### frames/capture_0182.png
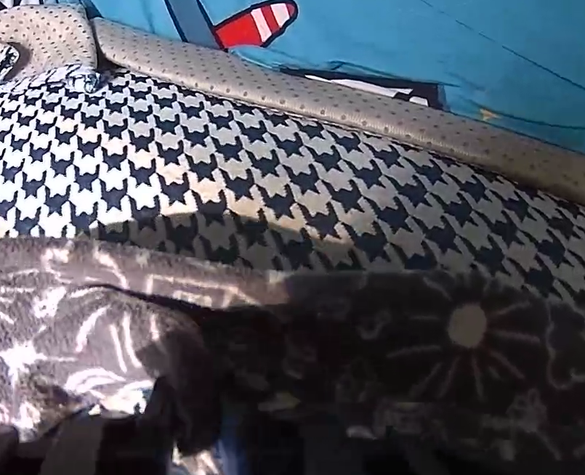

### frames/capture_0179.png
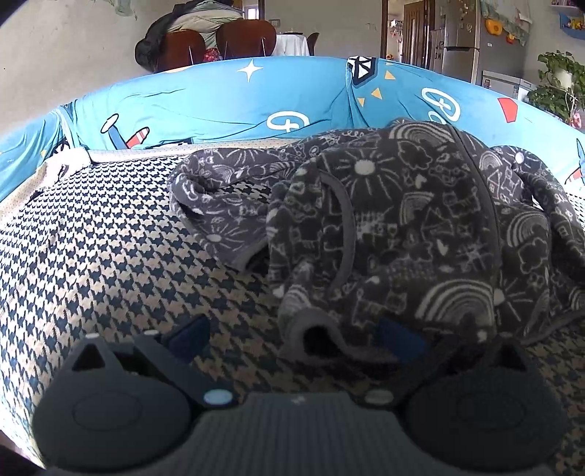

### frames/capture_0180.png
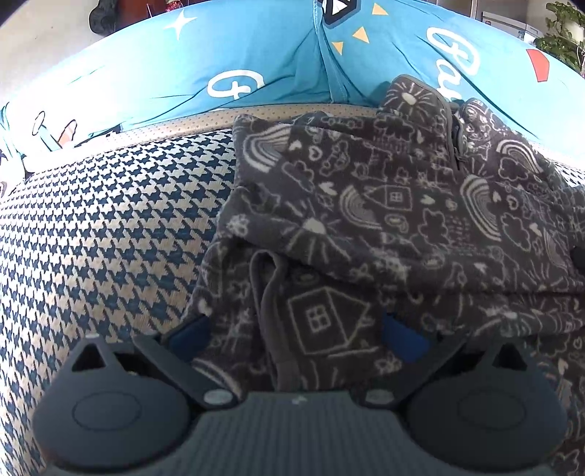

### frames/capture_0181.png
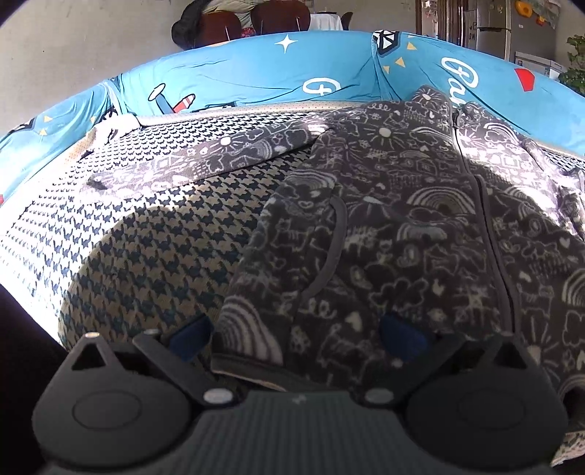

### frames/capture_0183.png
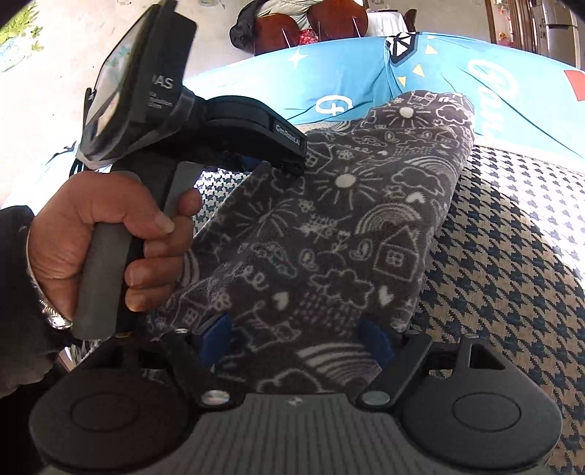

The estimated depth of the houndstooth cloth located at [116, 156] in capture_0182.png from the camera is 29.5 cm.
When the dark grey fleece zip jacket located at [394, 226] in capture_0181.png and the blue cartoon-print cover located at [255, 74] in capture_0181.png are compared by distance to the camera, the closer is the dark grey fleece zip jacket.
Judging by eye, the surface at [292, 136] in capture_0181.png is 32.1 cm from the camera.
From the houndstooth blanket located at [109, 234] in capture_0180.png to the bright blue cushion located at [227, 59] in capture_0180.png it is 25.1 cm.
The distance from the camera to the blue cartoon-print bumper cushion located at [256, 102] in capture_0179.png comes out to 44.7 cm.
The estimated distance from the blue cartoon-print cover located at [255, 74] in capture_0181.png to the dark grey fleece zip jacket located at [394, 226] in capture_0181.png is 49.9 cm.
